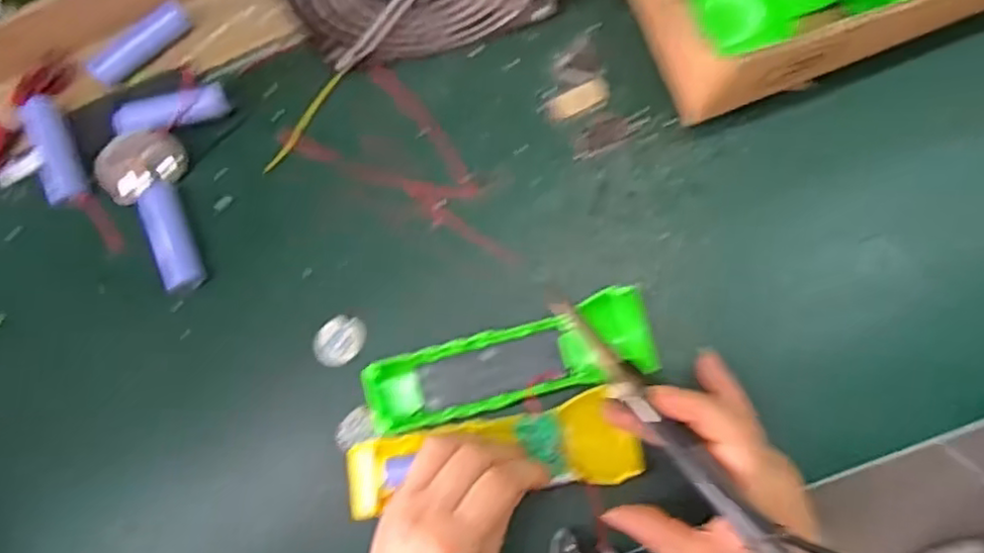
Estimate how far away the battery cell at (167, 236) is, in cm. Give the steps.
Edges: (152, 183), (192, 289)
Physical size ≈ 7.1 cm
Apparent size = √((192 - 152)² + (289 - 183)²) = 113 px
Focal length ≈ 690 px
Distance = focal length × physical size / apparent size = 690 × 7.1 / 113 = 43.4 cm
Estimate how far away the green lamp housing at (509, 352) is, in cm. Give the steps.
Edges: (364, 397), (650, 325)
Physical size ≈ 17.3 cm
Apparent size = √((650 - 364)² + (397 - 325)²) = 295 px
Distance = focal length × physical size / apparent size = 690 × 17.3 / 295 = 40.5 cm
